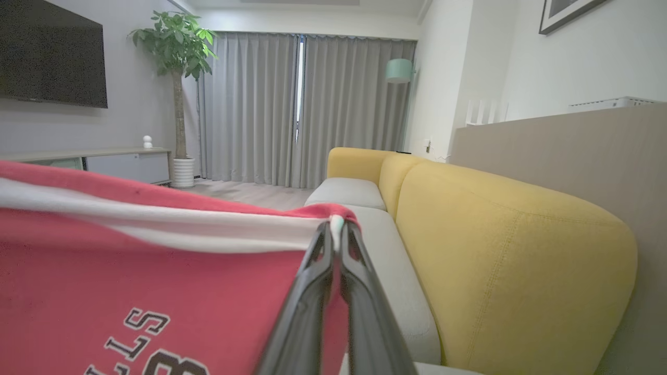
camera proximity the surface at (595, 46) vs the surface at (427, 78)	the surface at (595, 46)
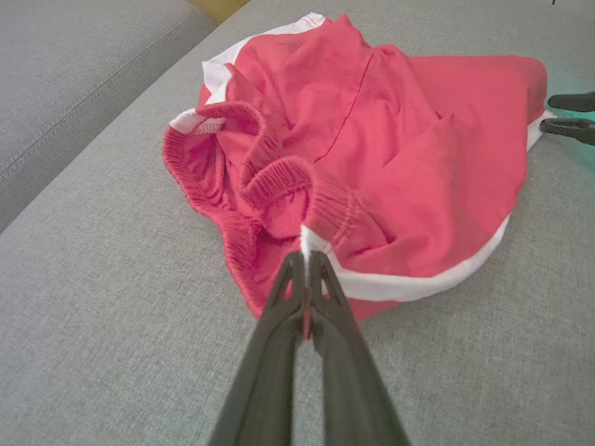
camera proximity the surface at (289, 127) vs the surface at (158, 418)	the surface at (158, 418)
